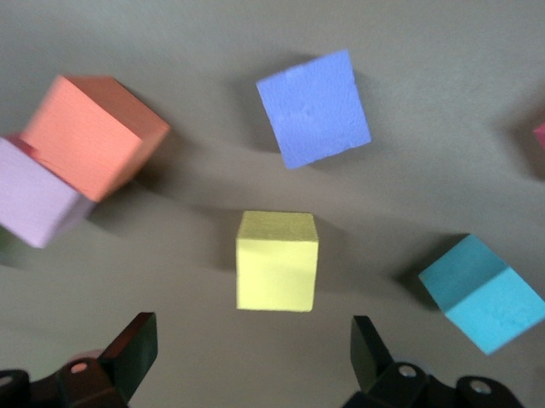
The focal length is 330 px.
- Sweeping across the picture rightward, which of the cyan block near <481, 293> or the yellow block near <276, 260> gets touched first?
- the yellow block
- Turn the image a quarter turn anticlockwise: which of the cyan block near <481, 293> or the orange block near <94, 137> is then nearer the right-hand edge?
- the cyan block
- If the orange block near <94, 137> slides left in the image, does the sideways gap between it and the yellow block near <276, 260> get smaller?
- no
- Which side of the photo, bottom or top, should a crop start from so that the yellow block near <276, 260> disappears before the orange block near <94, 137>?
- bottom
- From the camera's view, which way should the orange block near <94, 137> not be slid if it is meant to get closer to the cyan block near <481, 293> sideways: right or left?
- left
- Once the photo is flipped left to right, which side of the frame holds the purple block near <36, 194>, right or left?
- right
